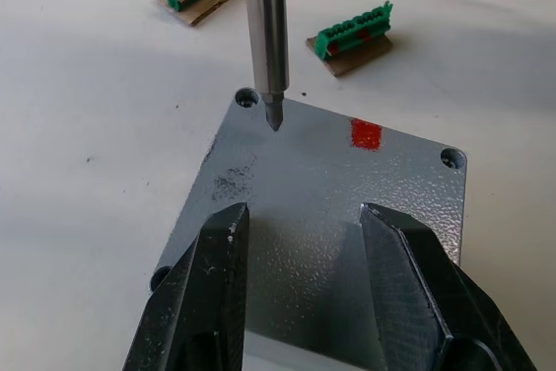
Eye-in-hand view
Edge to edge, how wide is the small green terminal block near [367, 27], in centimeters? 1.3 centimeters
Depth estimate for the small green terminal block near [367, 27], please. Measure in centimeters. About 20.5 centimeters.
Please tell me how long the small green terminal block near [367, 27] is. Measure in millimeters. Somewhere around 45 millimeters.
